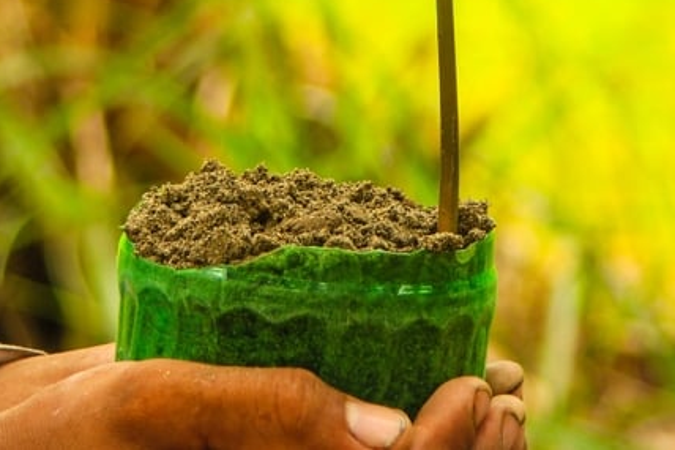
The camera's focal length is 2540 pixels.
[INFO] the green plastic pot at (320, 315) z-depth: 75.3 cm
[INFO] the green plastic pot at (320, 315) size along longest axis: 11.0 cm
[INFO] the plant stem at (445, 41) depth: 74.7 cm
